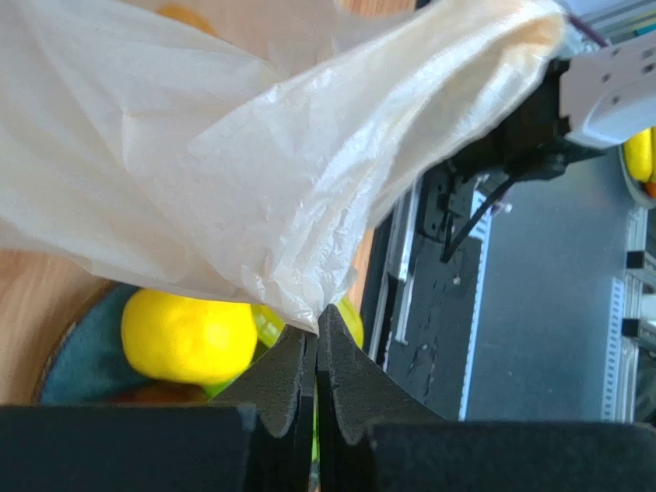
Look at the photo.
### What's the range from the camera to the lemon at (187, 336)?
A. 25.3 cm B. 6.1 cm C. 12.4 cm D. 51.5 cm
A.

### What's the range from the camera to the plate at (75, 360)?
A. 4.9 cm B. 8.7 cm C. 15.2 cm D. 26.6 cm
D.

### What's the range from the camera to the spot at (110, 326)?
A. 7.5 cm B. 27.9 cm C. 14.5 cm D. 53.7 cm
B.

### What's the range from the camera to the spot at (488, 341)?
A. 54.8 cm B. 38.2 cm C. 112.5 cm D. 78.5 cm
A.

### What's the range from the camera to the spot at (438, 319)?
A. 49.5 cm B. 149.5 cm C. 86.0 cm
A.

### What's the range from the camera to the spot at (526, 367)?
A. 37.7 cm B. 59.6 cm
B.

